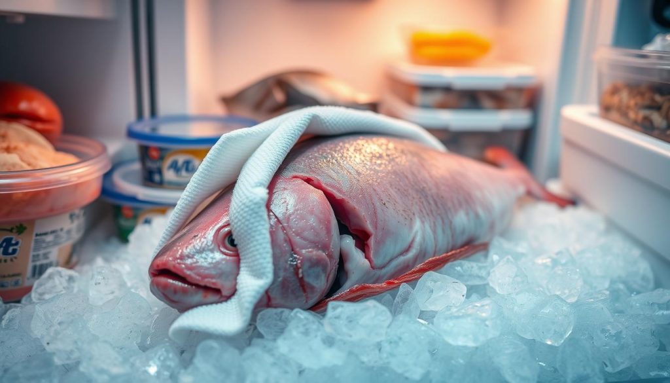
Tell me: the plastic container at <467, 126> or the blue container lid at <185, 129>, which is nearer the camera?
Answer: The blue container lid.
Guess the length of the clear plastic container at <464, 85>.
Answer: Approximately 17.2 cm.
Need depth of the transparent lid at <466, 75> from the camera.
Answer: Approximately 99.2 cm.
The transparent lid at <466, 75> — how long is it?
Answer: Approximately 17.2 cm.
